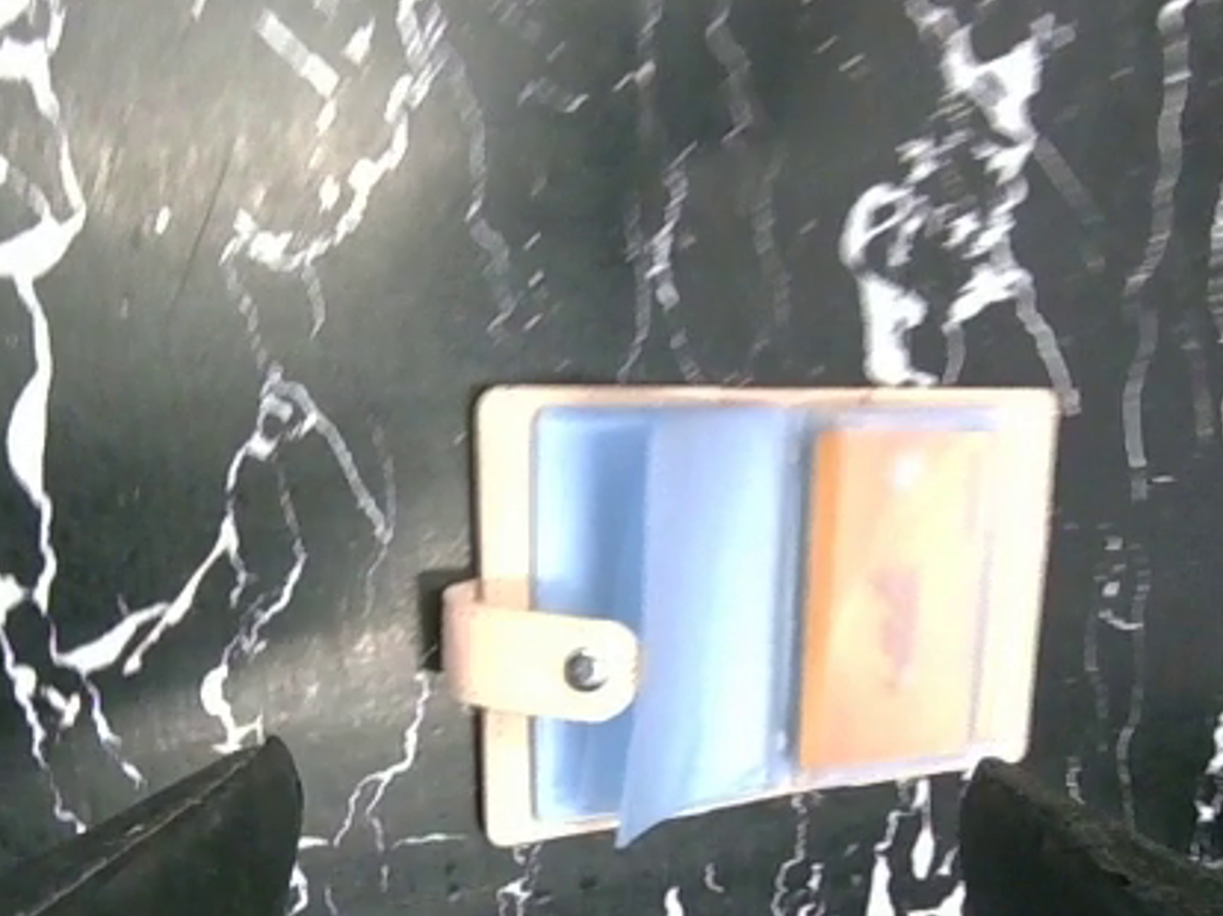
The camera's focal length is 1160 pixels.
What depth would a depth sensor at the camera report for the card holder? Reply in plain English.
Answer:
Approximately 27.3 cm.
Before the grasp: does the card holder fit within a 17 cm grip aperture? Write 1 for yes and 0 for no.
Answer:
1
